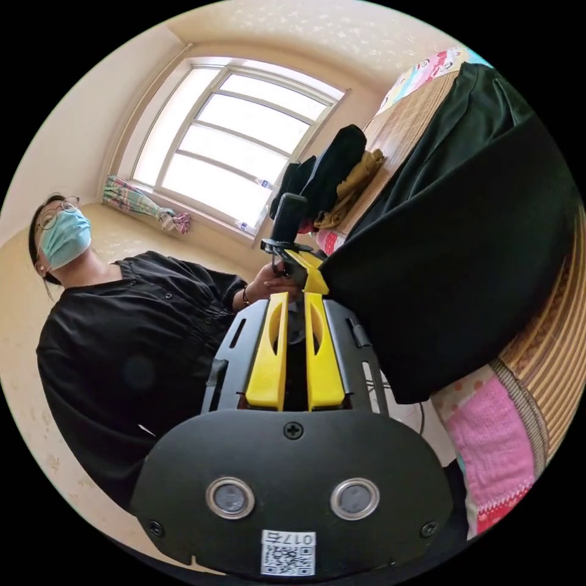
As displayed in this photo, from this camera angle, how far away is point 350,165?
39.2 cm

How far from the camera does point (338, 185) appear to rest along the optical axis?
0.444 meters

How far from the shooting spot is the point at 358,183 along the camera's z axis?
407 millimetres

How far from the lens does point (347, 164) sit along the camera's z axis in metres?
0.393
